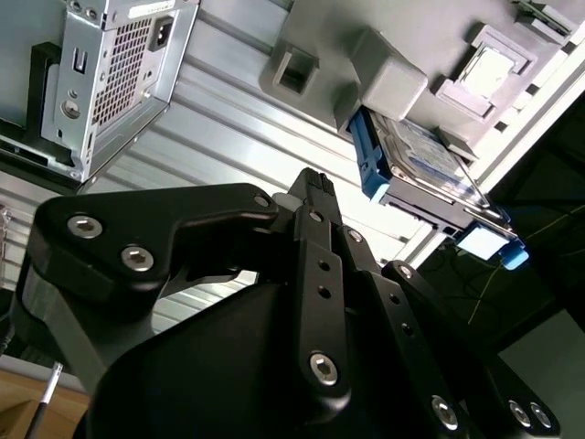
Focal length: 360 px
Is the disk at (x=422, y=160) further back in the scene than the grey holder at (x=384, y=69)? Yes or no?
Yes.

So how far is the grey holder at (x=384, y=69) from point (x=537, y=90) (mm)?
Roughly 231 mm.

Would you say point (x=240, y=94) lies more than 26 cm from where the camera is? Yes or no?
Yes.

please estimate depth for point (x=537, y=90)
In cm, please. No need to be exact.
Roughly 33 cm.

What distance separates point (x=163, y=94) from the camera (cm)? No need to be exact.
Roughly 34 cm.

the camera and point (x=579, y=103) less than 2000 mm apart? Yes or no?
Yes.

